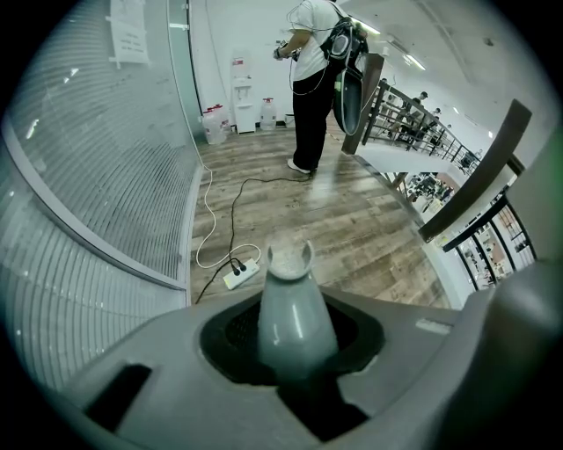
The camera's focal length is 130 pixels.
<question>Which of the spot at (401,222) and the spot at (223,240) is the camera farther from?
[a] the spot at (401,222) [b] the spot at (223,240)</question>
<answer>a</answer>
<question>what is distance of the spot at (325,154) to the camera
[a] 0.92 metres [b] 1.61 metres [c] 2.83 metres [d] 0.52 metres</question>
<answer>b</answer>
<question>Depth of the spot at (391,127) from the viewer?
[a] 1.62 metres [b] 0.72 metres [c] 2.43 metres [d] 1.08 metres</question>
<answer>c</answer>
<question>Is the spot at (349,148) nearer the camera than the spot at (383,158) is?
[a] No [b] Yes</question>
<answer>b</answer>
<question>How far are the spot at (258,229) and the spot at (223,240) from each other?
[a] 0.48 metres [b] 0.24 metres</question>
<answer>b</answer>
